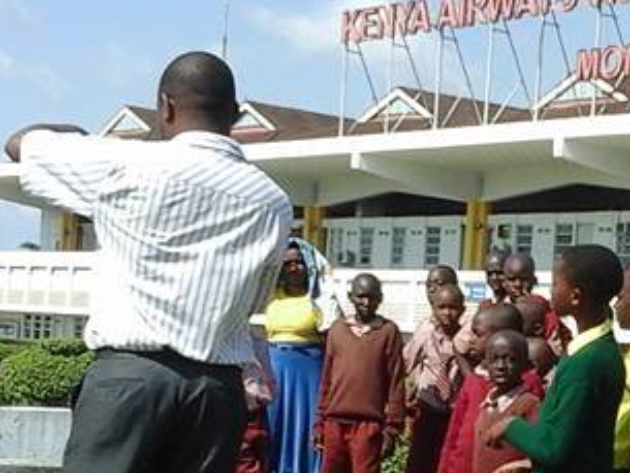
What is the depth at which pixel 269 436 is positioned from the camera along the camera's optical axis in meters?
9.98

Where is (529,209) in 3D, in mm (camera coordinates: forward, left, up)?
(32132, -4106, 527)

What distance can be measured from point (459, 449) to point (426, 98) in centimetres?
3016

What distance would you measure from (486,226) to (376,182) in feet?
9.56

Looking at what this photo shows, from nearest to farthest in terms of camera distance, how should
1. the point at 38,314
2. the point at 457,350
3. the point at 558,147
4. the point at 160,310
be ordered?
1. the point at 160,310
2. the point at 457,350
3. the point at 558,147
4. the point at 38,314

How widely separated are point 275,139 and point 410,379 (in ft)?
93.4

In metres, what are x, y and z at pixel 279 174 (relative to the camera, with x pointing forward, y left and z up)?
(35.57, 0.70, 1.29)

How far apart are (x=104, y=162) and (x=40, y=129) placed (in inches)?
10.5

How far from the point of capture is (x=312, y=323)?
10405mm

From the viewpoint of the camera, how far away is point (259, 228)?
4.48 metres

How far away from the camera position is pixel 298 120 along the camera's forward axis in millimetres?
42636

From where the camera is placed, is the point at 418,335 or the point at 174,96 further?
the point at 418,335

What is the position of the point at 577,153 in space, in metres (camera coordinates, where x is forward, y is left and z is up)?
(27.06, -4.24, 1.36)

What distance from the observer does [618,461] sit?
547 centimetres

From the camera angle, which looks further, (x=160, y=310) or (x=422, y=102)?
(x=422, y=102)

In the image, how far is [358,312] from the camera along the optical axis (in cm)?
989

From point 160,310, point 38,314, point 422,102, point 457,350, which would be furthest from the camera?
point 38,314

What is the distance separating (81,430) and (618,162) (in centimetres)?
2366

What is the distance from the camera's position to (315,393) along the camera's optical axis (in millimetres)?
10475

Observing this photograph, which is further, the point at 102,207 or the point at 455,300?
the point at 455,300

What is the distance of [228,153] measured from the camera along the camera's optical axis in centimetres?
456

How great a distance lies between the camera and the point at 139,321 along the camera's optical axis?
4.33 meters

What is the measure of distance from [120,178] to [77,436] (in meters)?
0.66
